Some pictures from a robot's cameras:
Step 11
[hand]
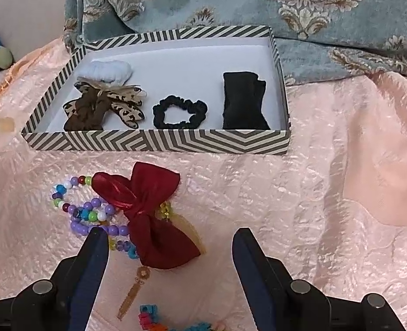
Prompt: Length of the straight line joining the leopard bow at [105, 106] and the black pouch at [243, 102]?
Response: The real-world distance between the leopard bow at [105, 106] and the black pouch at [243, 102] is approximately 0.17 metres.

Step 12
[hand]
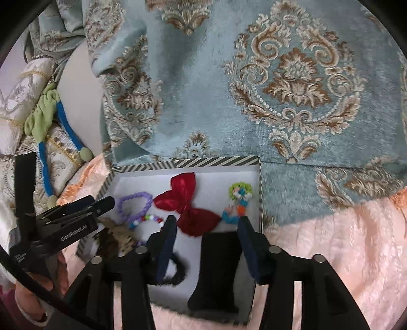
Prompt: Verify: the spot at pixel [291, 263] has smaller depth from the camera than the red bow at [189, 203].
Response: yes

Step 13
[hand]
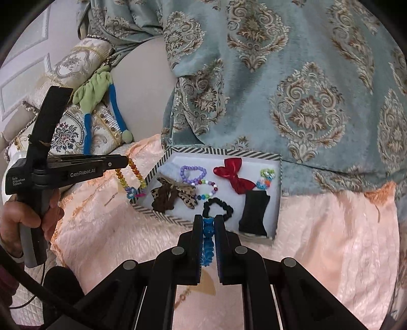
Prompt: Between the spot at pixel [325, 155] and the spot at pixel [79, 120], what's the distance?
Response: The estimated distance from the spot at pixel [79, 120] to the spot at pixel [325, 155] is 1.05 metres.

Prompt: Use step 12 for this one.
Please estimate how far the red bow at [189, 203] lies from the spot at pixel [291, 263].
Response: Going straight from the red bow at [189, 203] to the spot at pixel [291, 263] covers 0.19 metres.

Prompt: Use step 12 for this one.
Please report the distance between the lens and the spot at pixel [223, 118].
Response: The depth at the spot at pixel [223, 118] is 0.24 metres.

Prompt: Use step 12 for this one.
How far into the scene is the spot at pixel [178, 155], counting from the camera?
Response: The spot at pixel [178, 155] appears at a camera distance of 0.31 metres.

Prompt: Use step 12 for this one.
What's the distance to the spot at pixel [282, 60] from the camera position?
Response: The distance between the lens and the spot at pixel [282, 60] is 0.15 metres.

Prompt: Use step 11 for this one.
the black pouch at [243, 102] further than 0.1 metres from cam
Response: yes

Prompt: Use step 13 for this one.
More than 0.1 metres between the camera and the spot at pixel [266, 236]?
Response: yes

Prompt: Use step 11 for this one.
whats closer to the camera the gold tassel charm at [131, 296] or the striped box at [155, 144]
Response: For the gold tassel charm at [131, 296] versus the striped box at [155, 144], closer to the camera is the gold tassel charm.

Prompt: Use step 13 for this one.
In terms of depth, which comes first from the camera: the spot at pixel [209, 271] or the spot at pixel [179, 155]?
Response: Comparing how far the spot at pixel [209, 271] and the spot at pixel [179, 155] are from the camera, the nearer is the spot at pixel [209, 271].

